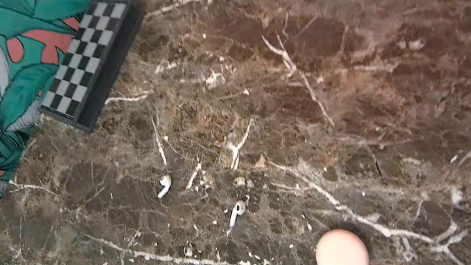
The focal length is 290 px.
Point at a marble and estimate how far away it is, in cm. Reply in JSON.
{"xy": [384, 82], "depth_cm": 34.4}
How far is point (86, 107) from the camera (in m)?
0.526
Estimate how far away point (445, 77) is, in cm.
31.8
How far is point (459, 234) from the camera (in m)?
0.273
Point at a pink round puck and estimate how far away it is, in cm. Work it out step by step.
Location: (340, 249)
Edges: (316, 257), (368, 257)
Apparent span = 368 − 316 = 52 px
Actual span ≈ 4.9 cm
Distance from the camera = focal length × actual span ÷ apparent span = 290 × 4.9 ÷ 52 = 27.3 cm
